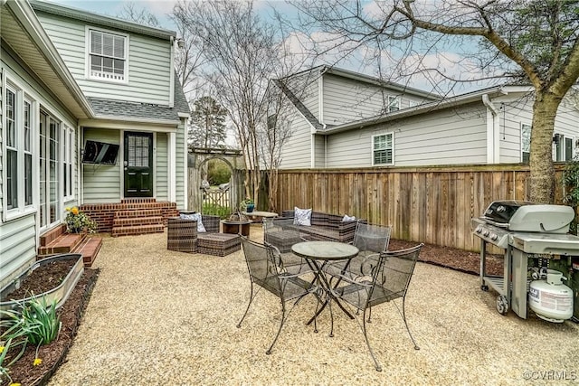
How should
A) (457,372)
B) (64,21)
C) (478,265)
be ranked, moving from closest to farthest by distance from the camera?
(457,372) < (478,265) < (64,21)

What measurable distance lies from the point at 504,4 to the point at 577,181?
106 inches

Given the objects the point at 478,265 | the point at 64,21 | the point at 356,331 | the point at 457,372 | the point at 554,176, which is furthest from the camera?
the point at 64,21

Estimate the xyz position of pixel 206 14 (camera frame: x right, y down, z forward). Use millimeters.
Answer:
(-2434, -5266, 8703)

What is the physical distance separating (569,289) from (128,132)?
9492mm

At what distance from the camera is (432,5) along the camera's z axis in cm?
436

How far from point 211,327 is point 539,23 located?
6138 millimetres

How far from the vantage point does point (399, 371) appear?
2.28 metres

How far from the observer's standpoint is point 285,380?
216cm

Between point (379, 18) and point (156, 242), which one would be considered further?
point (156, 242)

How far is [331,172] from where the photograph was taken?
808cm

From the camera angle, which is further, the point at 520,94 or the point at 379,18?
the point at 520,94

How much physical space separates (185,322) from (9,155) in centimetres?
289

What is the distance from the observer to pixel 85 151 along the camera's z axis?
7684 mm

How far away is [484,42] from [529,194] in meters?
2.72

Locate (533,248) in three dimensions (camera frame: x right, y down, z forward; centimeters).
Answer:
(230, 52, 279)

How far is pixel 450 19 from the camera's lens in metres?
4.29

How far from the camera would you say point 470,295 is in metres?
3.80

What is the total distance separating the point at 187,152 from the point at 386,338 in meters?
8.22

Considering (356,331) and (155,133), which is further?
(155,133)

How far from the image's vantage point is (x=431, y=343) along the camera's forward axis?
265 centimetres

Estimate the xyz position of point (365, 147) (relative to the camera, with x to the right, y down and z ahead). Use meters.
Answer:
(2.55, -1.53, 10.01)

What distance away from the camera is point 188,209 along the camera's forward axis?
31.1ft
